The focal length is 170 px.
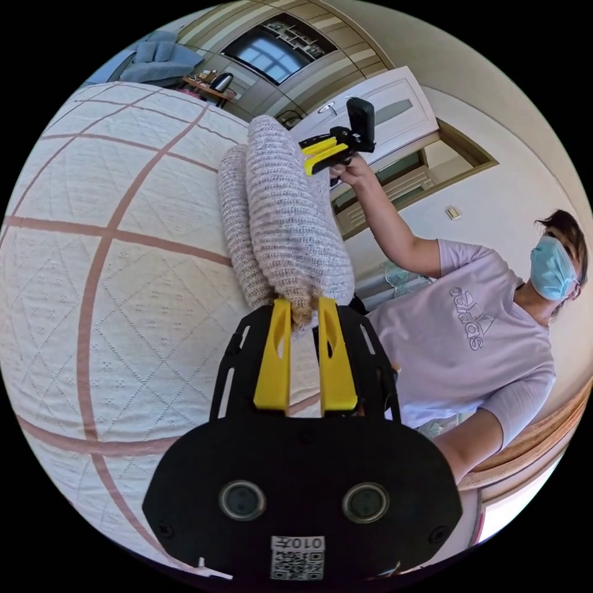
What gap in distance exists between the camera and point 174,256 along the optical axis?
157mm

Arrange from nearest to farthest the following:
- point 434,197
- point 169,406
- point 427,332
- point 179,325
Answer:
point 169,406
point 179,325
point 427,332
point 434,197

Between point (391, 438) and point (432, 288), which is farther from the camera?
point (432, 288)

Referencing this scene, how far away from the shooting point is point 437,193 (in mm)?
1085

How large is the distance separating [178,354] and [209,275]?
9.4 centimetres

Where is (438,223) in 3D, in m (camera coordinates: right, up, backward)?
(1.197, 0.673, -1.084)

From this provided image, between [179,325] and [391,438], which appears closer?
[391,438]

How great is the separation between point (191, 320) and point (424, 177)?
13.448 ft

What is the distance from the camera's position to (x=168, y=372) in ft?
0.391

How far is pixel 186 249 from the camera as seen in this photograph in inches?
6.72

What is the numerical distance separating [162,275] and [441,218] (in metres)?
1.788

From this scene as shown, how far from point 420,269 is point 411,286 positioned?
0.823 meters

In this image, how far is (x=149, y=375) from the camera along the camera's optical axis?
0.105m

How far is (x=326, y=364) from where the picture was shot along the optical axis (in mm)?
77

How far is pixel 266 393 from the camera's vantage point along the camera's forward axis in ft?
0.214

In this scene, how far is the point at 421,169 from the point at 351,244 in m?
2.899

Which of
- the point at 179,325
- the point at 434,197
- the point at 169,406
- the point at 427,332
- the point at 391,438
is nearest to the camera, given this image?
the point at 391,438

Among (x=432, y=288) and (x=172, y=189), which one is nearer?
(x=172, y=189)

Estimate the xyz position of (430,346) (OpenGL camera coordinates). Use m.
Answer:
(0.307, -0.102, -0.322)

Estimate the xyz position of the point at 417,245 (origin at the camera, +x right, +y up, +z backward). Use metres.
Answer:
(0.323, 0.153, -0.385)

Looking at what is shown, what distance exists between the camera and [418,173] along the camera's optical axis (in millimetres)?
2335

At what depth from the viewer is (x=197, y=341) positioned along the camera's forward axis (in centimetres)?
15.0

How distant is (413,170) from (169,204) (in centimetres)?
420.9
